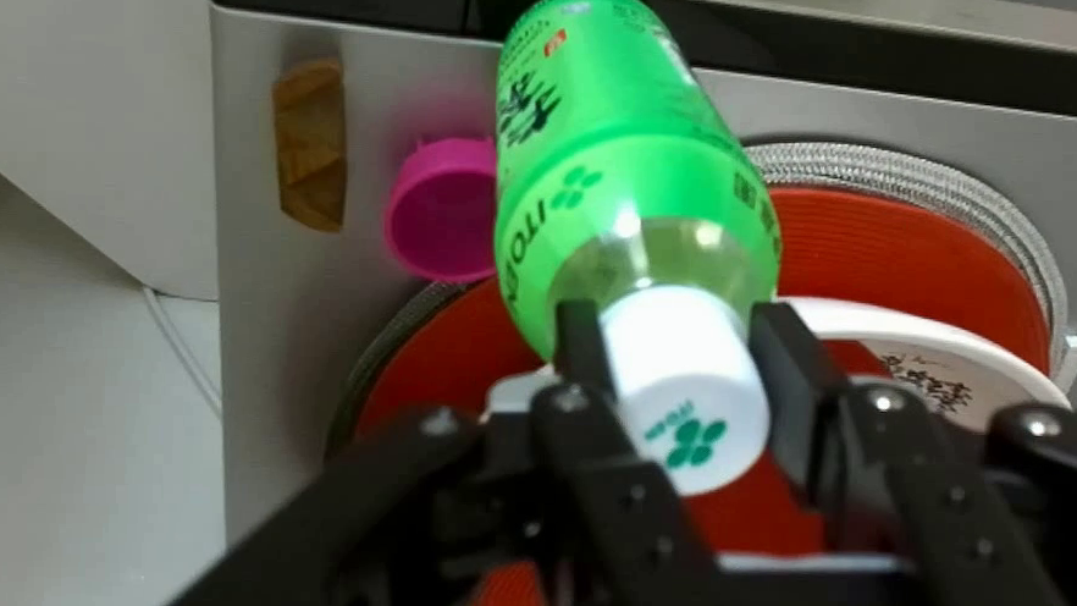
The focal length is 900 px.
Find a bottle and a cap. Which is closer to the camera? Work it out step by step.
Bottle: at (638, 230), depth: about 18.0 cm
Cap: at (686, 379), depth: about 15.2 cm
Comparison: 15.2 < 18.0
Closer to the camera: cap
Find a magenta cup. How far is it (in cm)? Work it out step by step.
Location: (442, 193)
Endpoints: (438, 279), (441, 139)
Size in pixels = sqrt((441 - 438)^2 + (279 - 139)^2) = 140 px
Actual size: about 5.6 cm
Depth = focal length * actual size / size in pixels = 900 * 5.6 / 140 = 36.0 cm
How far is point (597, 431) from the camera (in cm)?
11.9
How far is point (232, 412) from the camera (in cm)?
45.6
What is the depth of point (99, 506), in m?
0.656
